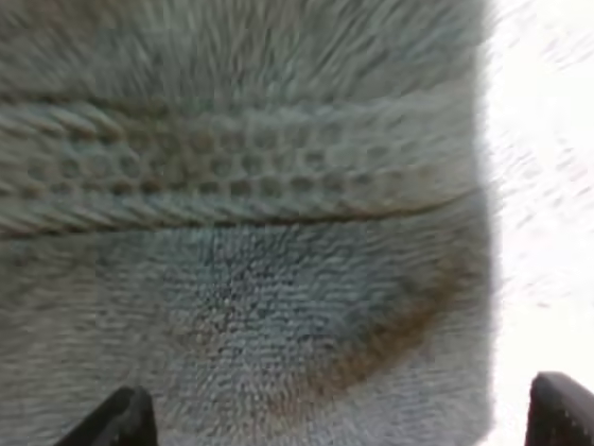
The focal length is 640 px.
[request] Of the spot at pixel (x=451, y=364) and the spot at pixel (x=144, y=153), which has the smaller depth? Reply in plain English.
[reply] The spot at pixel (x=144, y=153) sits closer.
[request] Depth reading at the towel at (x=226, y=280), in centimeters? A rough figure will do. Reply in plain English.
[reply] Somewhere near 13 centimetres.
[request] Estimate the camera's range to the spot at pixel (x=349, y=395). I need it in centimeters. A rough figure will do. Reply in plain English.
[reply] Somewhere near 15 centimetres.
[request] In three-dimensional space, how far apart are the spot at pixel (x=198, y=186) and the towel at (x=226, y=280), in centimeters? A rough figure will do. Reply in plain English.
[reply] They're about 2 centimetres apart.
[request] I'm wondering how far the spot at pixel (x=451, y=364) is from the spot at pixel (x=144, y=153). I need it in centimeters. A rough figure will do. Reply in plain English.
[reply] About 8 centimetres, straight-line.
[request] Next, the distance between the spot at pixel (x=349, y=395) and the spot at pixel (x=456, y=212). I need it in centimeters. A rough figure will do. Reply in plain English.
[reply] The distance is about 5 centimetres.
